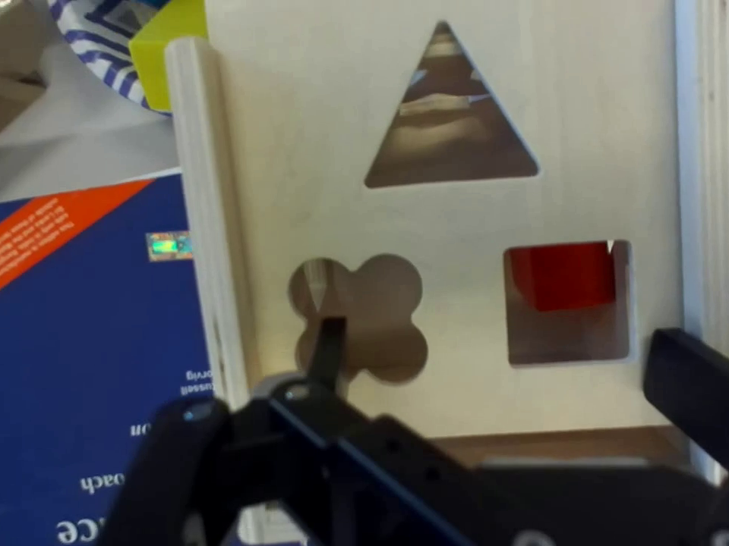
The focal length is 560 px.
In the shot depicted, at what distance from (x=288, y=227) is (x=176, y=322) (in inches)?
5.15

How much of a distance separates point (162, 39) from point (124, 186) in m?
0.067

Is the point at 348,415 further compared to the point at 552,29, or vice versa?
the point at 552,29

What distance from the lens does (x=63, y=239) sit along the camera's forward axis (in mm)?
260

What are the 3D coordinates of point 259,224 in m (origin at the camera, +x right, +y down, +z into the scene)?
(-0.028, -0.013, 0.153)

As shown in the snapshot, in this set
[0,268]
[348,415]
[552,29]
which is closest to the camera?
[348,415]

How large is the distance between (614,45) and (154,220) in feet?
0.649

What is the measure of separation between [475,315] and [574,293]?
0.031 meters

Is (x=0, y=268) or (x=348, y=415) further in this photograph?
(x=0, y=268)

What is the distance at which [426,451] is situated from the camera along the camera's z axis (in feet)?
0.297

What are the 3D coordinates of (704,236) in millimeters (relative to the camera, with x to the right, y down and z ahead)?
(87, -9, 138)

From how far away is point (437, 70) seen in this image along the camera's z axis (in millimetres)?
145

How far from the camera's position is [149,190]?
0.253m

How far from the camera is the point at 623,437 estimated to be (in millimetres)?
156

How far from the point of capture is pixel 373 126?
147 millimetres

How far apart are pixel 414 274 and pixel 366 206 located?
24 millimetres

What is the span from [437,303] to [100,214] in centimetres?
17.7

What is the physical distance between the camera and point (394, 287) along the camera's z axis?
0.158 meters

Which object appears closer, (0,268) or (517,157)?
(517,157)

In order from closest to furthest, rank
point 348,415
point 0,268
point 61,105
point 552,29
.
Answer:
point 348,415 → point 552,29 → point 0,268 → point 61,105

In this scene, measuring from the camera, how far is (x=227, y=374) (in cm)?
15.0

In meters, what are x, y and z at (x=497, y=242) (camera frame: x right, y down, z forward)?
(0.036, -0.008, 0.149)

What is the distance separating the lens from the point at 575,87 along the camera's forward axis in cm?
14.2
